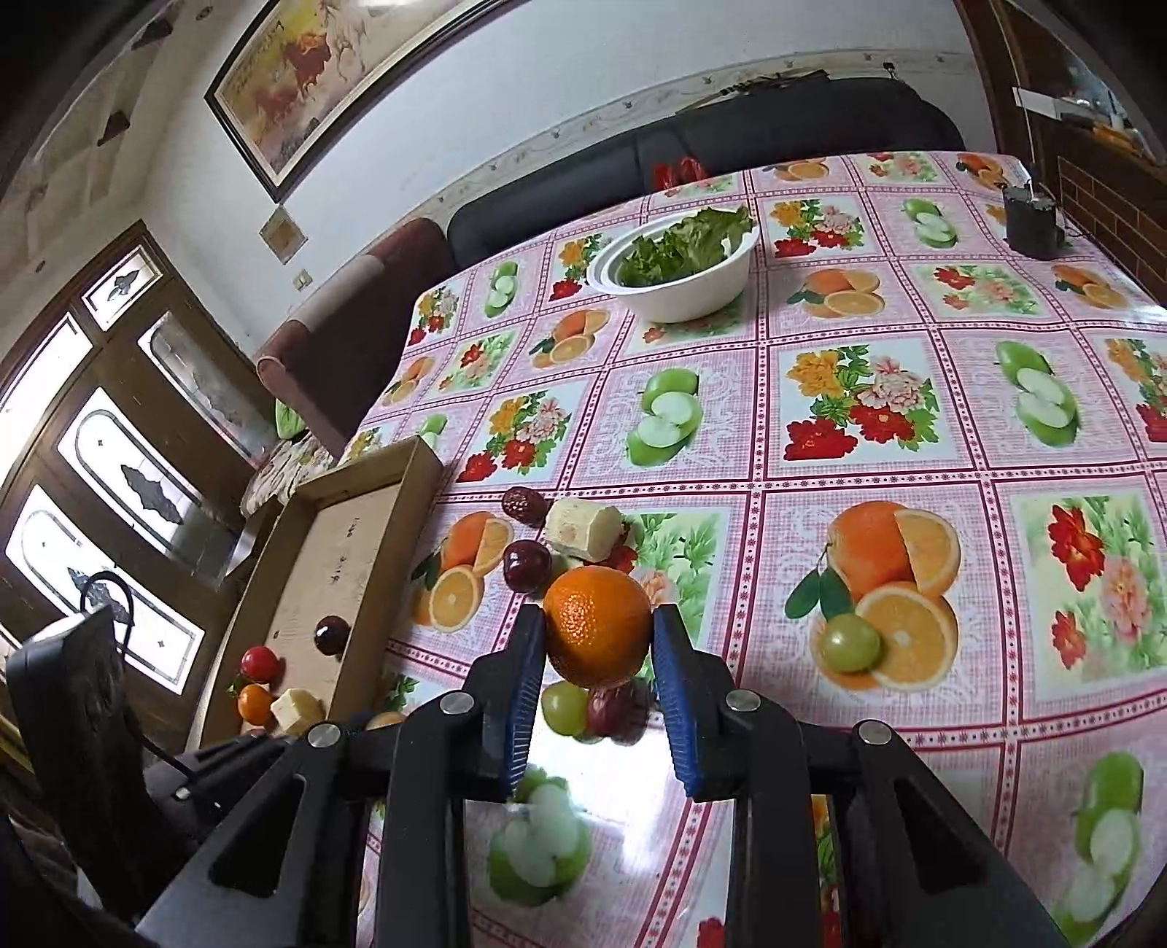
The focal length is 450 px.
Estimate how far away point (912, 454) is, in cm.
18.6
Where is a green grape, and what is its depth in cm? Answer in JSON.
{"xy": [853, 643], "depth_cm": 14.0}
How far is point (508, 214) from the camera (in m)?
1.345
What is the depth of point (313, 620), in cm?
31.3
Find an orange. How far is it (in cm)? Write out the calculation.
Position in the image: (597, 610)
Opposite edges: (597, 566), (597, 687)
Size in the image = 687 - 566 = 121 px
Actual size ≈ 3.4 cm
Depth = focal length × actual size / size in the image = 450 × 3.4 / 121 = 12.6 cm
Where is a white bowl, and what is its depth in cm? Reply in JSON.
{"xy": [691, 297], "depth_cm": 30.0}
